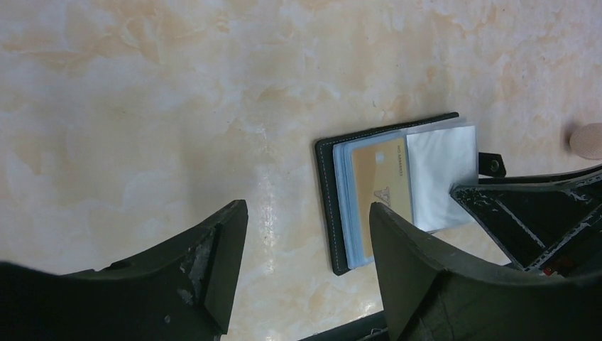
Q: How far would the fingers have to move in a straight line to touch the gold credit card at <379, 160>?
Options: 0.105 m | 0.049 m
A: 0.105 m
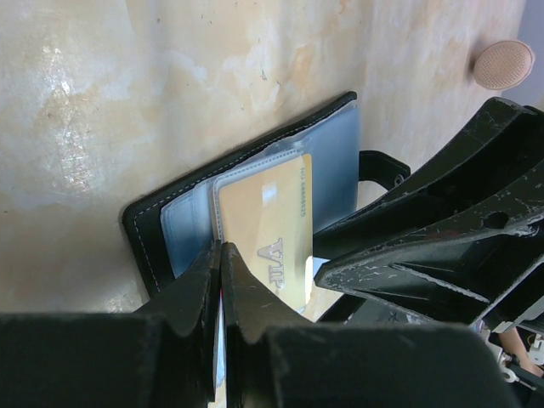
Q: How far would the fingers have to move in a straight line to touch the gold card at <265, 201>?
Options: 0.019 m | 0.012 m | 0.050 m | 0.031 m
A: 0.031 m
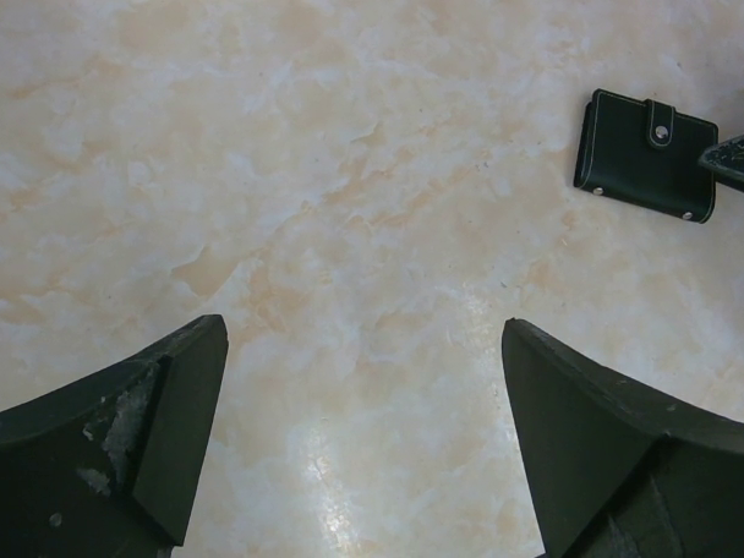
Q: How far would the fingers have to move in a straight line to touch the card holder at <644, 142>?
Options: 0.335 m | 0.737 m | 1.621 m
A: 0.335 m
